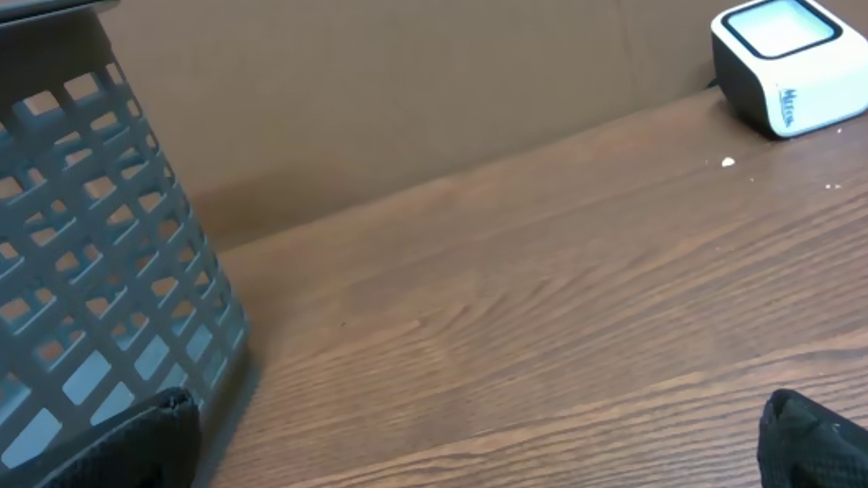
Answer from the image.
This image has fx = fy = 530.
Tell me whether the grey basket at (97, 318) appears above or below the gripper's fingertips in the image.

Above.

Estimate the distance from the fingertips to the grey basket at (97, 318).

Roughly 0.259 m.

